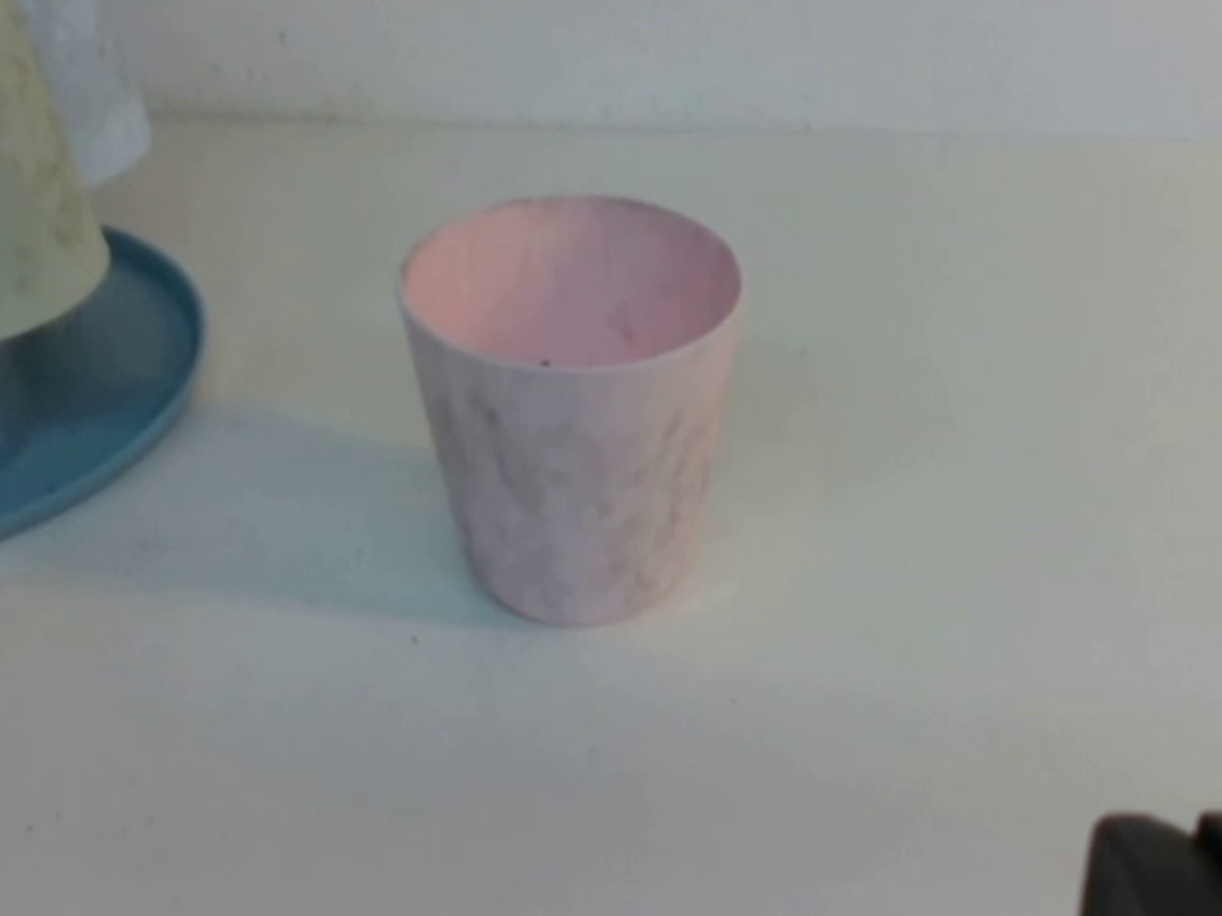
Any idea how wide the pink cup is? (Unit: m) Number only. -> 0.069
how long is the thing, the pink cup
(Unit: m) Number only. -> 0.110
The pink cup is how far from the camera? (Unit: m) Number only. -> 0.369
